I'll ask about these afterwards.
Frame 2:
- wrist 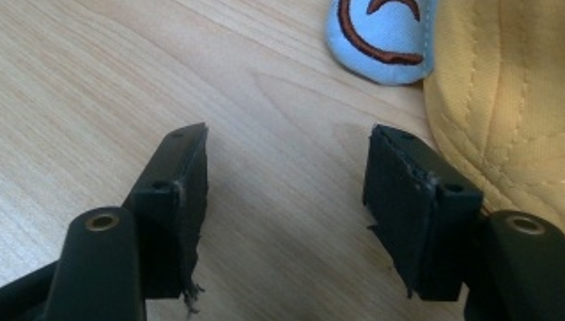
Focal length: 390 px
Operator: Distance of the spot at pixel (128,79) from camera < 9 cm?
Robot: no
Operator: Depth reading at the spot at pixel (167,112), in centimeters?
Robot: 11.9
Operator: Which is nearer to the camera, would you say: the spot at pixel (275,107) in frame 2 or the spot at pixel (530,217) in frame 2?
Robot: spot at pixel (530,217) in frame 2
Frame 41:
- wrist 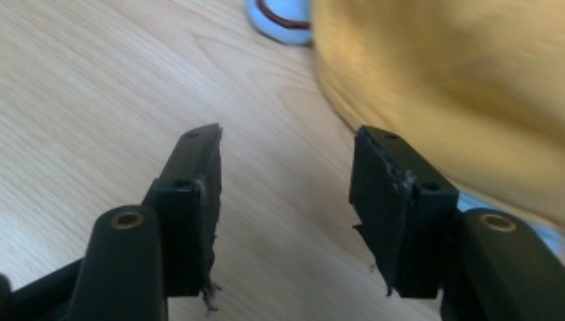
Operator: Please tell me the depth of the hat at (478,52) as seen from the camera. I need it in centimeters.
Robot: 11.0
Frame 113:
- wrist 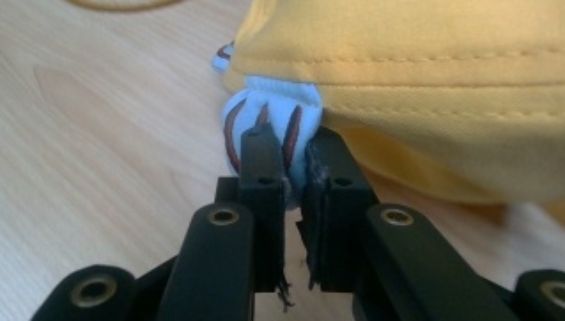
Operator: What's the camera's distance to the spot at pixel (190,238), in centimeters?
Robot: 6.6
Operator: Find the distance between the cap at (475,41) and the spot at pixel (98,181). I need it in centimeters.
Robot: 18.4
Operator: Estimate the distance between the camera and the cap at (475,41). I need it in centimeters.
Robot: 8.3
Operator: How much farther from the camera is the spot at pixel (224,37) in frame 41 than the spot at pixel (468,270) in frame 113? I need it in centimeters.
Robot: 11.1
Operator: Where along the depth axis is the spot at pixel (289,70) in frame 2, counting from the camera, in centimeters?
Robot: 12.9
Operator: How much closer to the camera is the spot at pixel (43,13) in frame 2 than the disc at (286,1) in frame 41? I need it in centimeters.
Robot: 3.6
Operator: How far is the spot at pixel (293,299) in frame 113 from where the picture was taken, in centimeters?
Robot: 17.6
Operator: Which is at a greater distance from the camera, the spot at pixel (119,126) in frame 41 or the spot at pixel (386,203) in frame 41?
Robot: spot at pixel (119,126) in frame 41
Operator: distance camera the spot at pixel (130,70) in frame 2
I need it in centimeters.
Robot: 12.4
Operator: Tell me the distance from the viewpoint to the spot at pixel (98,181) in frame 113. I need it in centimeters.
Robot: 19.8
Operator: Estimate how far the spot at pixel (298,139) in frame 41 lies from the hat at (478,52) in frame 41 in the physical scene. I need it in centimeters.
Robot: 7.2
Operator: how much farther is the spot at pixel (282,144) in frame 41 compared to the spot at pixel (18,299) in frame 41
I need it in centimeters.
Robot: 10.0
